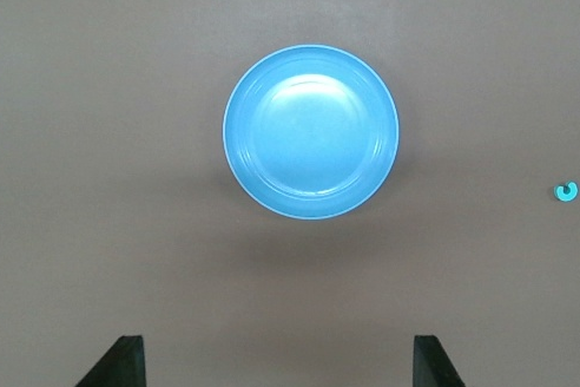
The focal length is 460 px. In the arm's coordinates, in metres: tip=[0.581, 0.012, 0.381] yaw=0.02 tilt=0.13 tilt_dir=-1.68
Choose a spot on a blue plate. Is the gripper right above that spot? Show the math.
Blue plate: at (312, 132)
Going straight down, the gripper lands at: (305, 154)
Error right in the image ≈ 0.009 m
Error up in the image ≈ 0.026 m
Image right, in the arm's axes = (cos(yaw), sin(yaw)) = (cos(0.02), sin(0.02)) = (1.000, 0.020)
Image up, in the arm's axes = (-sin(yaw), cos(yaw)) = (-0.020, 1.000)
Move = error right × image right + error up × image up = 0.009 × (1.000, 0.020) + 0.026 × (-0.020, 1.000) = (0.008, 0.026) m
Target = tip + move = (0.581, 0.012) + (0.008, 0.026) = (0.589, 0.038) m
Distance to move = √(0.008² + 0.026²) = 0.027 m
Lined up (within 0.02 m)? 0.027 ≥ 0.02, so no
